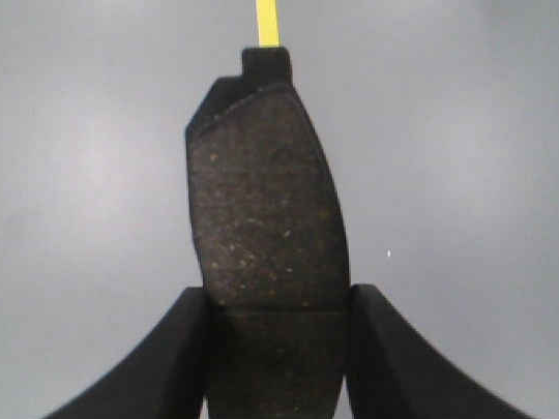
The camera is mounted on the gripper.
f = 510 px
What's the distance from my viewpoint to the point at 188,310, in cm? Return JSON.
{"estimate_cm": 11.0}
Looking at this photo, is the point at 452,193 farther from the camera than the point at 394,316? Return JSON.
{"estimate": true}
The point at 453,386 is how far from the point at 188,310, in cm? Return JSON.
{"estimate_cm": 5.5}
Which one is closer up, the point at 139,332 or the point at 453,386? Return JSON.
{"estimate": "point at 453,386"}
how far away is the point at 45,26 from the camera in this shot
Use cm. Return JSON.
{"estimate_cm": 127.5}
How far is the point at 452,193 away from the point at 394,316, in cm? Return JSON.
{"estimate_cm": 122.2}
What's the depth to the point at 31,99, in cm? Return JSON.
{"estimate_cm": 120.0}
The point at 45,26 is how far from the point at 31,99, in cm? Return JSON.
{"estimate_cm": 21.4}
